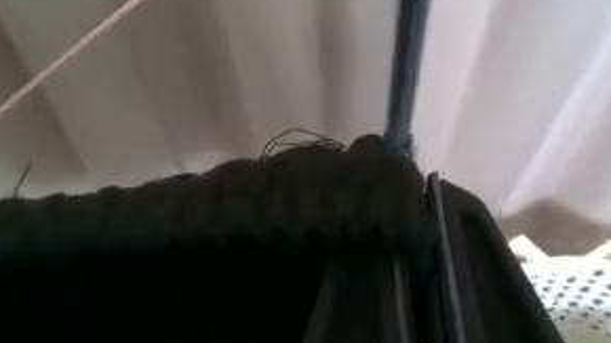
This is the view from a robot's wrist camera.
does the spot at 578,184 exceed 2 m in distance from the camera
no

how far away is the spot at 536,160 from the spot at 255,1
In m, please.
roughly 0.477 m

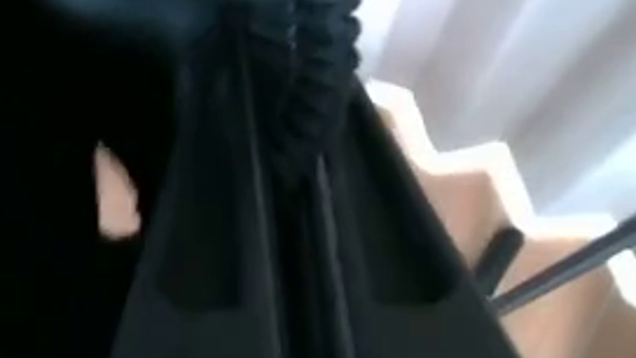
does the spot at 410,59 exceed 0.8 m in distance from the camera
yes

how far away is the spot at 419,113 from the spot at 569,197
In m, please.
roughly 0.271 m

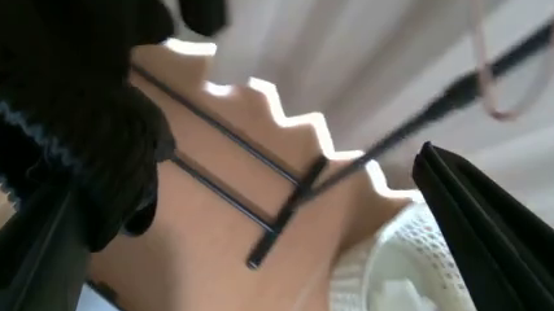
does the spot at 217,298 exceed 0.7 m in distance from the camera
yes

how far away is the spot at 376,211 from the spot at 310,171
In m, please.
roughly 0.247 m

